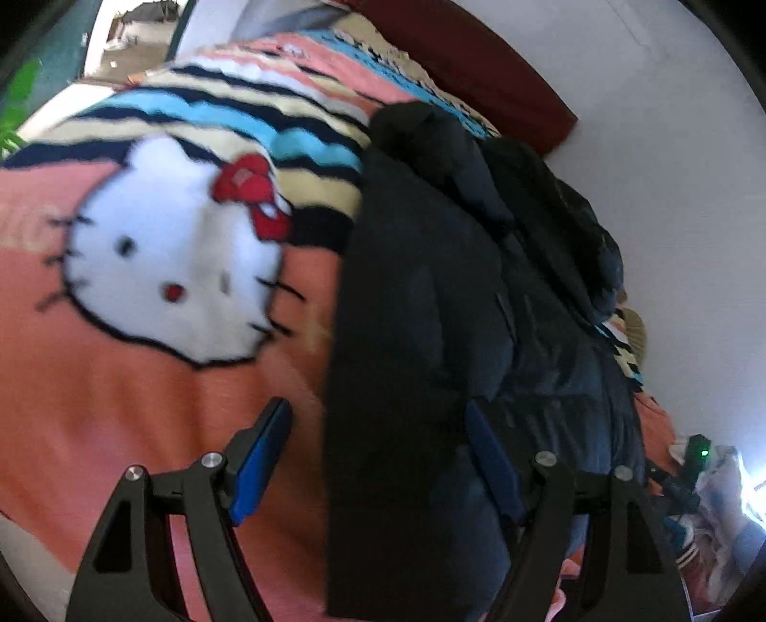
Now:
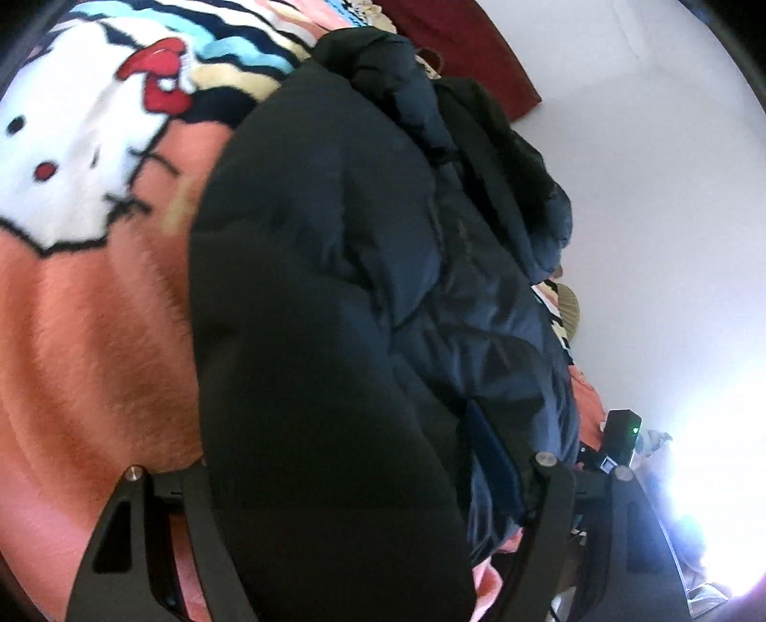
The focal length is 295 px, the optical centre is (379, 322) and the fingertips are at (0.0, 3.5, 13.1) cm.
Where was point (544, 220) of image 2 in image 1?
[598, 273]
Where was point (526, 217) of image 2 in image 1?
[582, 270]
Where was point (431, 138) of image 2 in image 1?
[490, 212]
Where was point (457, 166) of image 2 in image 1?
[517, 234]
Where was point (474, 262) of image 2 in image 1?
[538, 337]
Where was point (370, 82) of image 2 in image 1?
[430, 168]
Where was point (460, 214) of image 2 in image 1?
[524, 286]
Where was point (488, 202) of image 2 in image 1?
[547, 263]
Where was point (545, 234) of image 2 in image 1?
[600, 286]
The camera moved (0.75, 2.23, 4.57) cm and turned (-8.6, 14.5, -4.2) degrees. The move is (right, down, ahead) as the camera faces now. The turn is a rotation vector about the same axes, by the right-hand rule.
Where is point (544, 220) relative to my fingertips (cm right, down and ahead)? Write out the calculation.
In image 1: (598, 273)
Lens distortion: too large to triangulate
Estimated depth ≈ 24.4 cm
Right of the camera ≈ 16.2 cm
Down from the camera ≈ -10.0 cm
From the fingertips = (right, down, depth) − fingertips = (16.2, -10.0, 24.4) − (0.0, 3.5, 13.1) = (16.2, -13.5, 11.3) cm
Between the fingers? no
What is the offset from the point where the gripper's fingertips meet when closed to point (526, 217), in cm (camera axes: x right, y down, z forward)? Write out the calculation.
In image 1: (582, 270)
Lens distortion: too large to triangulate
Estimated depth ≈ 25.2 cm
Right of the camera ≈ 14.6 cm
Down from the camera ≈ -10.4 cm
From the fingertips = (right, down, depth) − fingertips = (14.6, -10.4, 25.2) − (0.0, 3.5, 13.1) = (14.6, -13.9, 12.1) cm
Between the fingers? no
